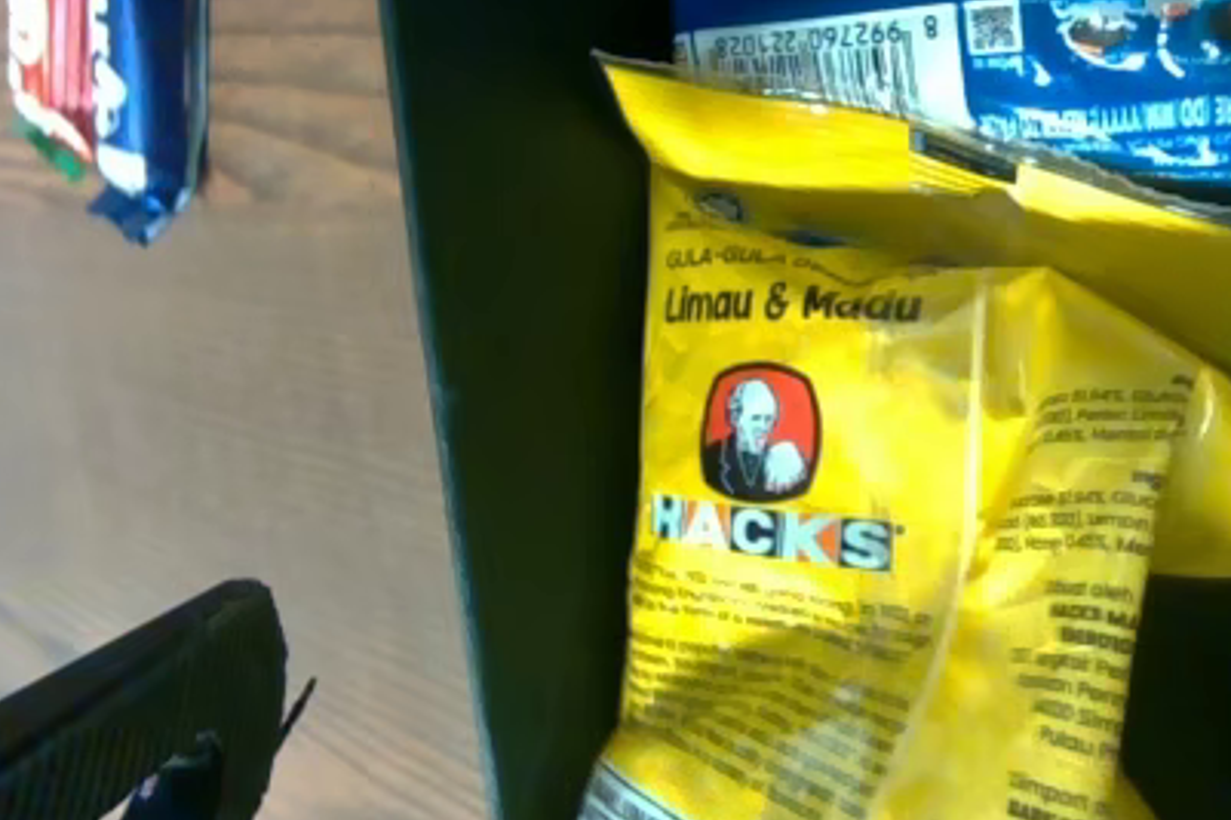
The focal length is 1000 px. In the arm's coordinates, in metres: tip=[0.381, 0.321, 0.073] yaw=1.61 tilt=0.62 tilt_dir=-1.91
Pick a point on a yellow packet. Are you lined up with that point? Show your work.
Yellow packet: pixel (962, 437)
Going straight down, the gripper lands at: (858, 569)
Gap right in the picture ≈ 0.010 m
Gap up in the picture ≈ 0.016 m
Picture right, in the arm's axes = (cos(yaw), sin(yaw)) = (cos(1.61), sin(1.61)) = (-0.039, 0.999)
Picture up, in the arm's axes = (-sin(yaw), cos(yaw)) = (-0.999, -0.039)
Move = gap right × picture right + gap up × picture up = 0.010 × (-0.039, 0.999) + 0.016 × (-0.999, -0.039) = (-0.016, 0.009) m
Goal = tip + move = (0.381, 0.321) + (-0.016, 0.009) = (0.365, 0.330) m
Length of the move = √((-0.016)² + 0.009²) = 0.018 m
Lined up (within 0.02 m)? 0.018 < 0.02, so yes
